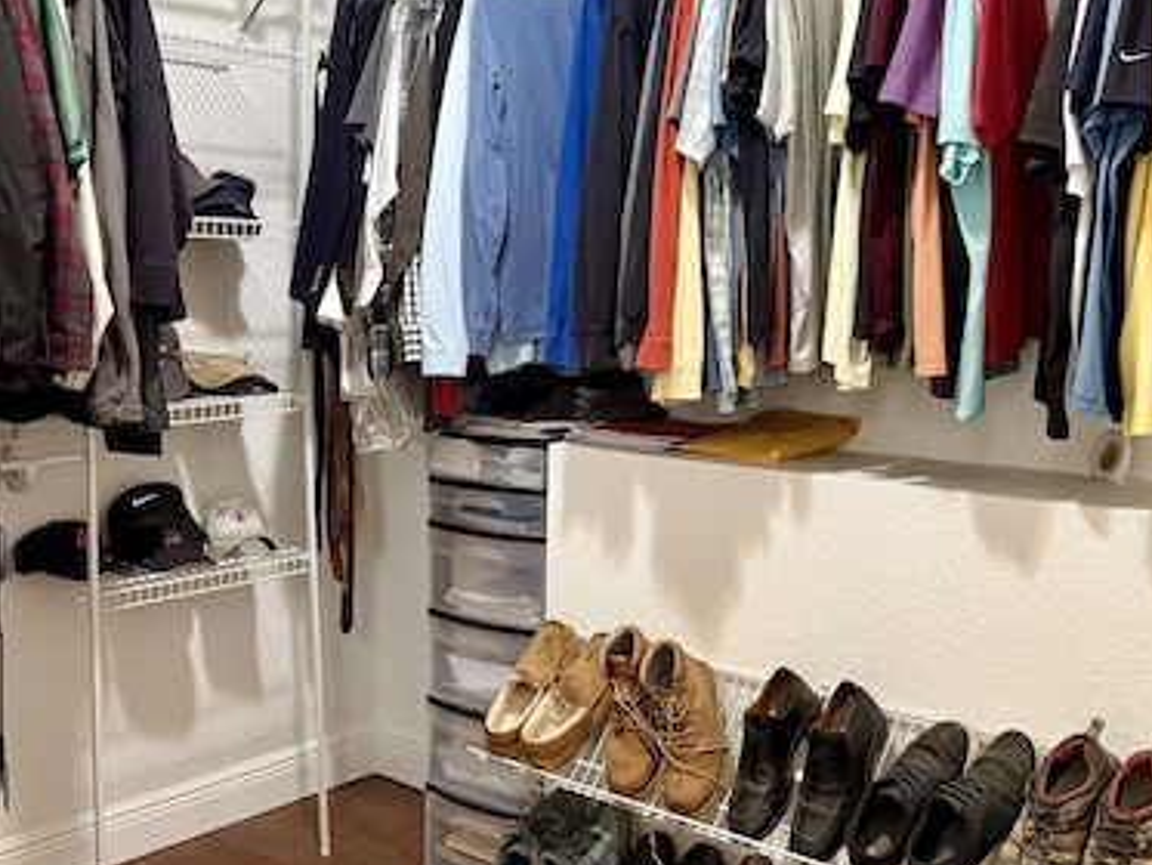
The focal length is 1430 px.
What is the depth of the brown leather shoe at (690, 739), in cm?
230.3
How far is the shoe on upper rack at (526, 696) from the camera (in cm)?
251.2
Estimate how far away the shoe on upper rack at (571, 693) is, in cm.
244.1
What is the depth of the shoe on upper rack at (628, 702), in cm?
234.6
